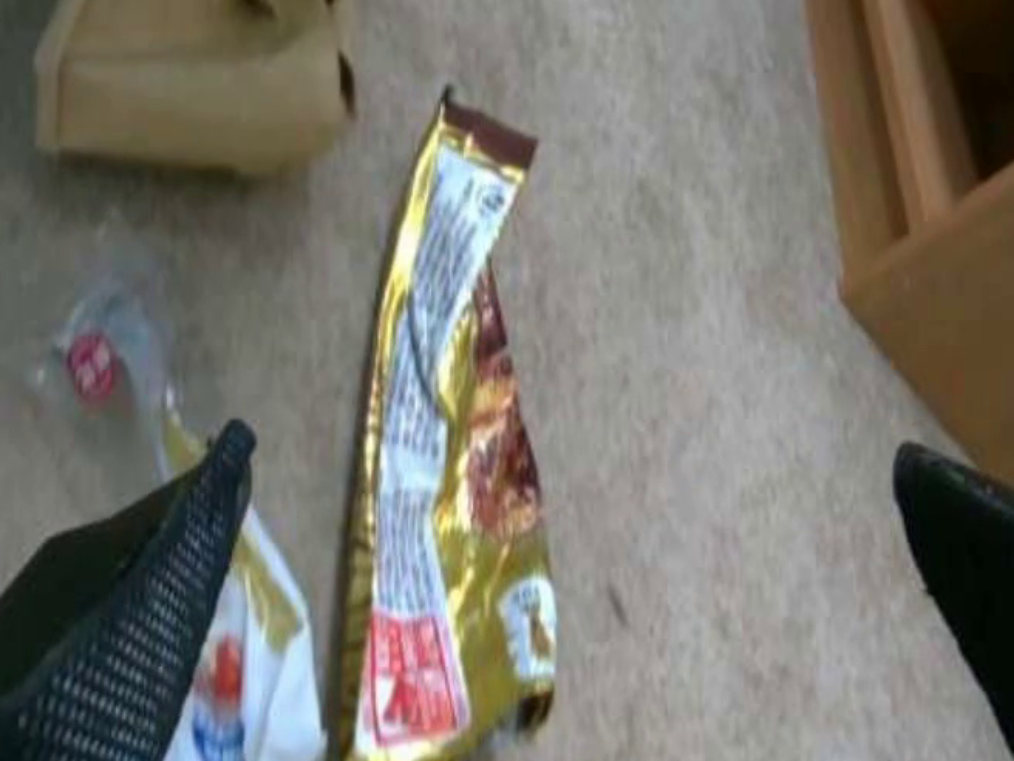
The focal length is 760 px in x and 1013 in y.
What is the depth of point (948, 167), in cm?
65.2
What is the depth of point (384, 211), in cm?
29.4
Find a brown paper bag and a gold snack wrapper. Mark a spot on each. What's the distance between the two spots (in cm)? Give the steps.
Brown paper bag: pixel (189, 47), depth ≈ 21.1 cm
Gold snack wrapper: pixel (450, 464), depth ≈ 27.3 cm
Gap across the image ≈ 11.0 cm
Depth gap = 27.3 − 21.1 = 6.2 cm
Straight-line distance = √(gap across the image² + depth gap²) = √(11.0² + 6.2²) = 12.6 cm
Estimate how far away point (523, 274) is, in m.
0.342
